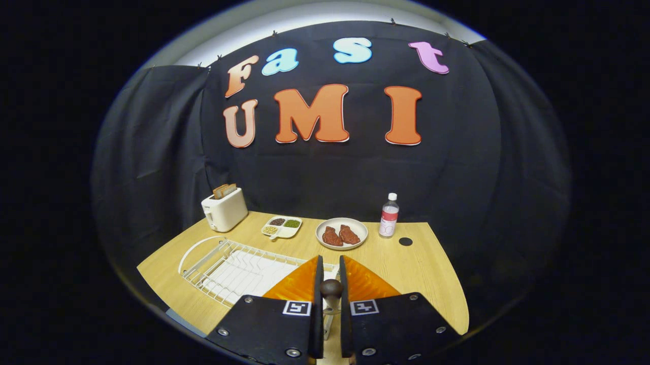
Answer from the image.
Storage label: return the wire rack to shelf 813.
What is the depth value of the point near <331, 289>? -> about 3.3 in
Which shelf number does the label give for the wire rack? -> Shelf 813
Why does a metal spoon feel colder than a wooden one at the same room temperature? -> Metal conducts heat away from your hand faster than wood does.
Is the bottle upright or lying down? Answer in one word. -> Upright
Estimate the true distance between the white dish rack near <228, 268> and the point near <331, 289>. -> about 19.3 in
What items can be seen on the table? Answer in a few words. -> Toaster, divided dish, plate of food, bottle, wire rack
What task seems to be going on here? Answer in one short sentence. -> A gripper seems to be handling things at a table set up like a kitchen.
